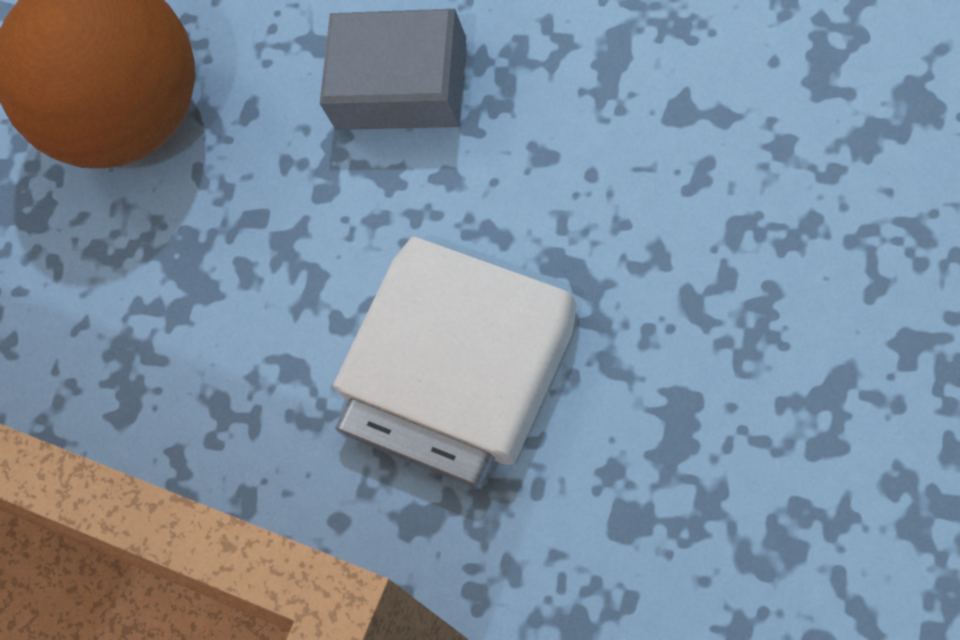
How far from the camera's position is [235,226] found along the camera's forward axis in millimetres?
349

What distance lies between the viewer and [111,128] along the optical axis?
0.330 metres

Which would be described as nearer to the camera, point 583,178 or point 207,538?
point 207,538

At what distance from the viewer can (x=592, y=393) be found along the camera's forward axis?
0.321 m

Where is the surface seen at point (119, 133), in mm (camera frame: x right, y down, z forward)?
(-76, -39, 332)

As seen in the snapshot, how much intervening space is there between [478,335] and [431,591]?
2.04 inches

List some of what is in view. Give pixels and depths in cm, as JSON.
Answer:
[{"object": "ball", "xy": [95, 78], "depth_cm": 32.4}, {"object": "plug", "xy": [453, 362], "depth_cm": 31.8}]

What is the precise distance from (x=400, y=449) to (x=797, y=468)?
7.8 centimetres

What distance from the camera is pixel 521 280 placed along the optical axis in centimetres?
32.2

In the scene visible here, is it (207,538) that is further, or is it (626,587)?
(626,587)

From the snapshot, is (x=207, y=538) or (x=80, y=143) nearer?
(x=207, y=538)

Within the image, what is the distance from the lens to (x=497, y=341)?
0.318m

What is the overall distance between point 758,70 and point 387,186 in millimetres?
84

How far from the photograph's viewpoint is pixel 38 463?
0.840ft

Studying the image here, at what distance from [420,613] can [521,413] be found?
0.062m

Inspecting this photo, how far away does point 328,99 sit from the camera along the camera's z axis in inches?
13.35

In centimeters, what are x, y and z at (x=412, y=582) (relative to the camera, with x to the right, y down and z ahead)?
(-1.3, 5.2, 31.5)

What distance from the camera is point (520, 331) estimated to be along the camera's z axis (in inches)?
12.50
